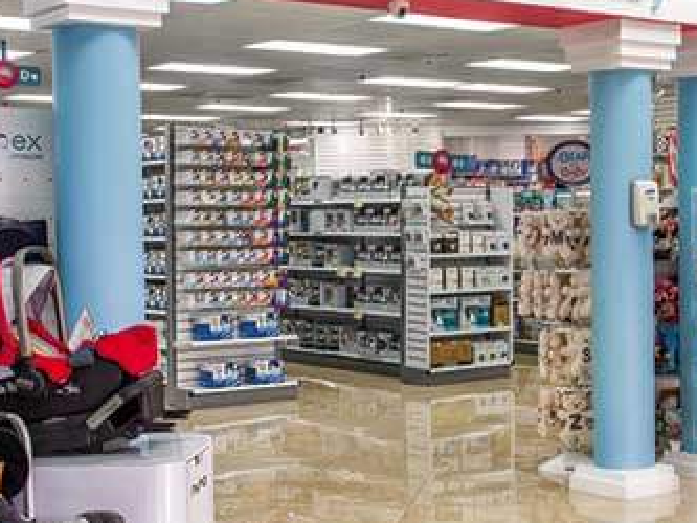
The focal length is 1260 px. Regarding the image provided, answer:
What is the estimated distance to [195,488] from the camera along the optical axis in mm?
4537

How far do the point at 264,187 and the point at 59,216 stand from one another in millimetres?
6400

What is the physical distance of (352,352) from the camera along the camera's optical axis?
13.5 meters

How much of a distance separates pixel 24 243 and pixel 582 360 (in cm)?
372

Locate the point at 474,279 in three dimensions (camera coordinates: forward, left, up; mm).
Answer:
(12795, -1280, -181)

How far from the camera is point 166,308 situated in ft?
37.4

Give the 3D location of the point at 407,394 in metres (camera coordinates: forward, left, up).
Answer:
(11.74, -0.55, -1.24)

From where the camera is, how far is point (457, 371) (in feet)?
41.0

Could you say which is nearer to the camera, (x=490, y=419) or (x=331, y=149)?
(x=490, y=419)

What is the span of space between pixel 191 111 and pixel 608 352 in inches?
503

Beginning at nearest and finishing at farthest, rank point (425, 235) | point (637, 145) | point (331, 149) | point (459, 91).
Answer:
point (637, 145) → point (425, 235) → point (459, 91) → point (331, 149)

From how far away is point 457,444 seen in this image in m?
9.13

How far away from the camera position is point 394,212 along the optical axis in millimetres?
13021

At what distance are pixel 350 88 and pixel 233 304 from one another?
5.36 m

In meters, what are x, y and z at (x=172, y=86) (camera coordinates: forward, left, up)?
(15.54, 2.16, 2.15)

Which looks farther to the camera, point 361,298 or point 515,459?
point 361,298

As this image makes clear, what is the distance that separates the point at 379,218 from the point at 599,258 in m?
6.18

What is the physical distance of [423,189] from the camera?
41.5ft

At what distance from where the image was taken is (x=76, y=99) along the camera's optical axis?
514 centimetres

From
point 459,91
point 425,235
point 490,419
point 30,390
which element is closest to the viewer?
point 30,390

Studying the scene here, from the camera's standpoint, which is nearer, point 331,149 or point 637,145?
point 637,145

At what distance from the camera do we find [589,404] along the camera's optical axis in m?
7.59

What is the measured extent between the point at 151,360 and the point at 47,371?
1.16 ft
